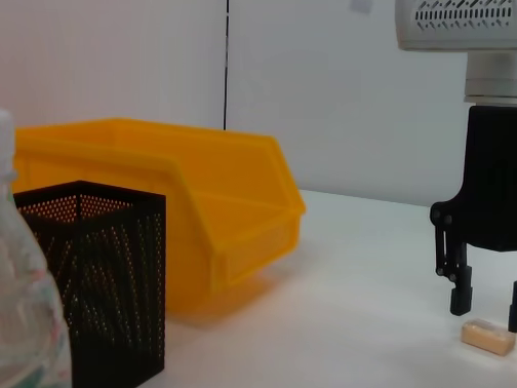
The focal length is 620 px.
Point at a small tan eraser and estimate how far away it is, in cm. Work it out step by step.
Position in the image: (479, 334)
Opposite edges: (484, 349), (492, 324)
Span in the image = sqrt((492 - 484)^2 + (349 - 324)^2) = 26 px
Actual span ≈ 1.9 cm
Distance = focal length * actual span / span in the image = 620 * 1.9 / 26 = 45.3 cm
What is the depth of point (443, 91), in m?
0.821
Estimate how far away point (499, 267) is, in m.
0.606
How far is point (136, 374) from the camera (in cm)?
36.2
